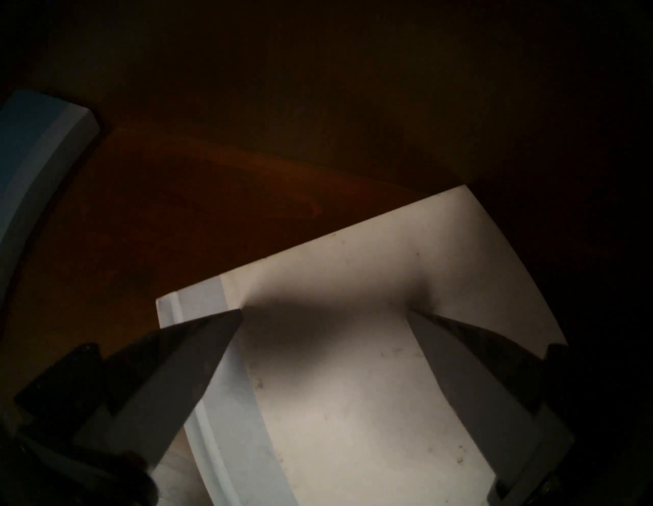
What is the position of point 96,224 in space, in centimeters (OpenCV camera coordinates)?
(-16.8, -2.0, 16.1)

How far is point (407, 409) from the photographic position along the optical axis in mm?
101

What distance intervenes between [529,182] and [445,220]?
0.061 m

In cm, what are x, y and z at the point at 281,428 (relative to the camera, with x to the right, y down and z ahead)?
(-1.7, 7.6, 9.8)

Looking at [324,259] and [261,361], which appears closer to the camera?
[261,361]

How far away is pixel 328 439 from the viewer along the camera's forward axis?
0.097 meters

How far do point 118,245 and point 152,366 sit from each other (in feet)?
0.449

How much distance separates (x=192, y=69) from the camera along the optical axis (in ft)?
0.443

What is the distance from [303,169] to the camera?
0.585ft

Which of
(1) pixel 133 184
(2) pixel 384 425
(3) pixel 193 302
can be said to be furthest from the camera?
(1) pixel 133 184

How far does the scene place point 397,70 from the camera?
108mm

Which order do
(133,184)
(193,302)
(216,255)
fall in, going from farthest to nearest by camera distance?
(133,184) > (216,255) > (193,302)

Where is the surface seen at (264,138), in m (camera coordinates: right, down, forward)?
(-0.041, -0.081, 0.172)

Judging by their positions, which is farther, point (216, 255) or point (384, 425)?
point (216, 255)

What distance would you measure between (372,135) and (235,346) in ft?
0.455

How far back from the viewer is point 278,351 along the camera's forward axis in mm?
112

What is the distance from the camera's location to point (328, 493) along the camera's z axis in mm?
87

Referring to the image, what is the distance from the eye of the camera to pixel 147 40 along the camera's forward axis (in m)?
0.118

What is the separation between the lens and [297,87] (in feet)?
0.430

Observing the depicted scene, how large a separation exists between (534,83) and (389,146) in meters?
0.083

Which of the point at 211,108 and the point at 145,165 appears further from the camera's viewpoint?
the point at 145,165

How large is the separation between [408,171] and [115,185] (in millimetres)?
222

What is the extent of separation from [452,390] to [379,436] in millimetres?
44
